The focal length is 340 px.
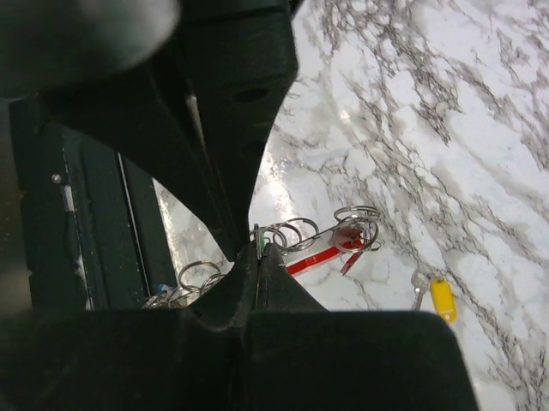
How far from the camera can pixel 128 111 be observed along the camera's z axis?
6.5 cm

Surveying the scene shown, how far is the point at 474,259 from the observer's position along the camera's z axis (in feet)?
1.289

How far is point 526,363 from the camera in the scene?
0.359 metres

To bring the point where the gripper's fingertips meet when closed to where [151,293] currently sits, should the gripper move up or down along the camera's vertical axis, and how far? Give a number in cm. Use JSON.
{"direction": "down", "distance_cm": 7.9}

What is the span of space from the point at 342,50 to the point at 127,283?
16.76 inches

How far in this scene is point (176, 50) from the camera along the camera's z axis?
7.0 cm

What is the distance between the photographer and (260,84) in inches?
2.64

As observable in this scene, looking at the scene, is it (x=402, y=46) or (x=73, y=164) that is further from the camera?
(x=402, y=46)

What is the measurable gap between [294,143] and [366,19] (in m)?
0.238

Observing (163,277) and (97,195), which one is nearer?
(163,277)

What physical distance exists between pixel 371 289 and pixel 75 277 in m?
0.340

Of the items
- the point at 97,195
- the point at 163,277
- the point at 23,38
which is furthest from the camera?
the point at 97,195

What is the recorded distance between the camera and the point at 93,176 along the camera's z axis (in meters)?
0.424

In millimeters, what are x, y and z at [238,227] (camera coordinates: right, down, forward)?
(-16, 8, 139)

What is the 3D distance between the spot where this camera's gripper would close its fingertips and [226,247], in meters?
0.016

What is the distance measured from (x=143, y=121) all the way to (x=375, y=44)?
19.70 inches

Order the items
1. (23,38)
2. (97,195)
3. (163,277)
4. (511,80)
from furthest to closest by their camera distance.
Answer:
(511,80) > (97,195) > (163,277) > (23,38)

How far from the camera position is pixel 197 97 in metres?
0.068

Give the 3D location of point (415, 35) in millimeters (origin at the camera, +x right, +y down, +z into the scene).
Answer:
(205, -254, 493)

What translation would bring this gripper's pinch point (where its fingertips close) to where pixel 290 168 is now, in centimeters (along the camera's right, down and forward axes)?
(2.3, -6.9, 27.9)

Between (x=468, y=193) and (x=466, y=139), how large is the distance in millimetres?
76

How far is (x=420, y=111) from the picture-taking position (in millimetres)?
454

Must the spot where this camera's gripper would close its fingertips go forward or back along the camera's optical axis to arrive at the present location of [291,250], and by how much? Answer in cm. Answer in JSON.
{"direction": "forward", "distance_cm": 23.4}

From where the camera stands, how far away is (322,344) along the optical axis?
0.032 metres

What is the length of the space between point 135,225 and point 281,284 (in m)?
0.355

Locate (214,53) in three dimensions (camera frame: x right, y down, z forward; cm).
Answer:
(-1.2, -2.9, 6.2)

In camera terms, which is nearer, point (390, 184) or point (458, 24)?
point (390, 184)
